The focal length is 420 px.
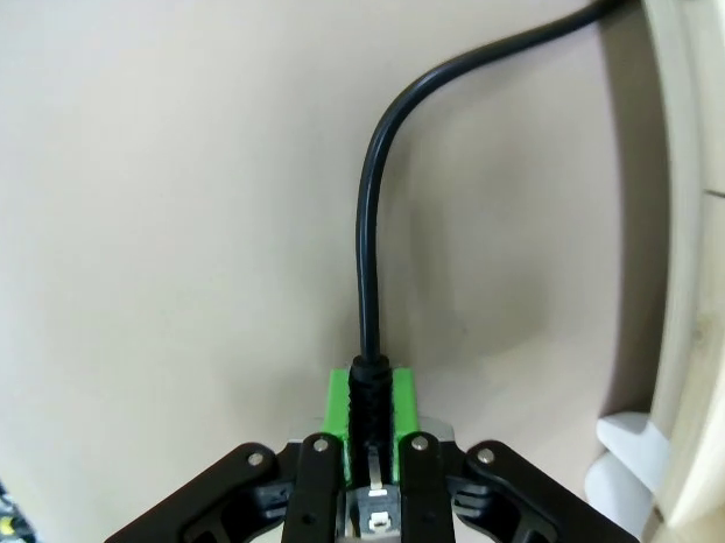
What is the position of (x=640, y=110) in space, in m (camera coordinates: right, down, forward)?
(0.103, -0.061, 0.125)

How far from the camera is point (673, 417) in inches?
4.15

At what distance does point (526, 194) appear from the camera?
13.8 centimetres

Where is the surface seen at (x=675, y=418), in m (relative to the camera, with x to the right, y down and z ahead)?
(0.101, 0.047, 0.104)

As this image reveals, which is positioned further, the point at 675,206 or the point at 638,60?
the point at 638,60

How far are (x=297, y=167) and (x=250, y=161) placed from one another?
0.017 meters

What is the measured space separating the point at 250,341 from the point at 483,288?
0.091m

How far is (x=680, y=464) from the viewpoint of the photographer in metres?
0.099

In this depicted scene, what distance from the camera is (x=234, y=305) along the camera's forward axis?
15.5cm

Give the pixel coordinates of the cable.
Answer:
[364, 226]

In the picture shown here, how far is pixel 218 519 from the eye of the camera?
0.270ft

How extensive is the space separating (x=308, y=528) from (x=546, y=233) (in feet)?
0.400

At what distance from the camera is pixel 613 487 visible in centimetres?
15.7

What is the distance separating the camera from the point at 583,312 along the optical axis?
0.150 metres

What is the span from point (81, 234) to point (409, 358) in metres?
0.145

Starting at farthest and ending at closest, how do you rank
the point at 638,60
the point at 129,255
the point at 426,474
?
the point at 129,255 > the point at 638,60 > the point at 426,474

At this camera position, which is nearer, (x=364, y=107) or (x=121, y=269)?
(x=364, y=107)

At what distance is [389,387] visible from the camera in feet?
0.428
